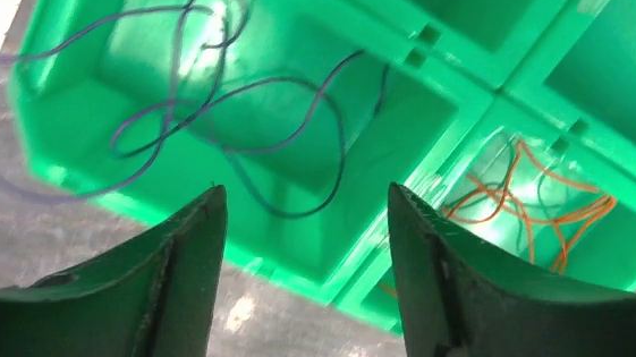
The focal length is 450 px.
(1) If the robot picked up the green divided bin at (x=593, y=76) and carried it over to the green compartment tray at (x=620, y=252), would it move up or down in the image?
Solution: down
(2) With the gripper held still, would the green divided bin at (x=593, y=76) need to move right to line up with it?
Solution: no
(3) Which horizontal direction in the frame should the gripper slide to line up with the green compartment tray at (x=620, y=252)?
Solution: right
